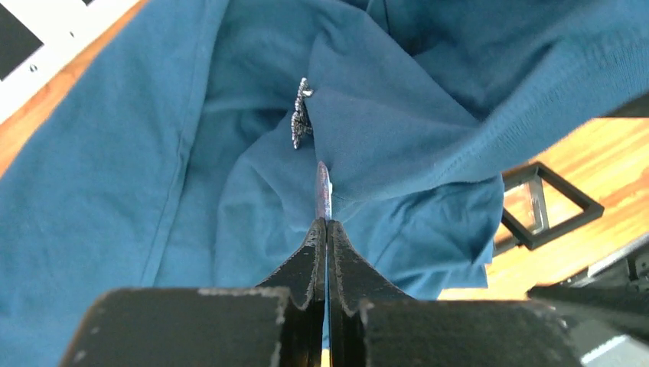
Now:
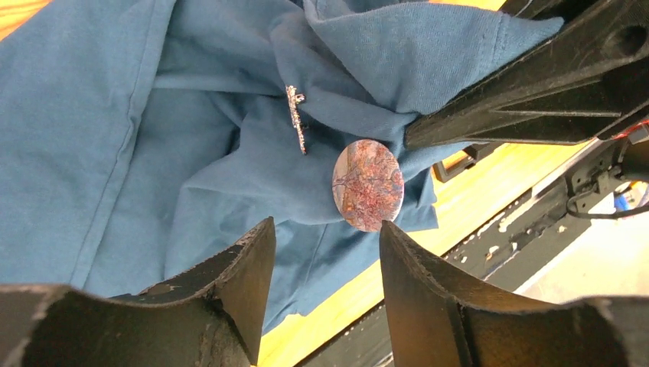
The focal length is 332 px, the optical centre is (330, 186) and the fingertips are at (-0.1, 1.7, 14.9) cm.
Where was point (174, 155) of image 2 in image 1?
[217, 186]
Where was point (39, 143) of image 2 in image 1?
[104, 184]
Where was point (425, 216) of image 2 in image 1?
[473, 276]
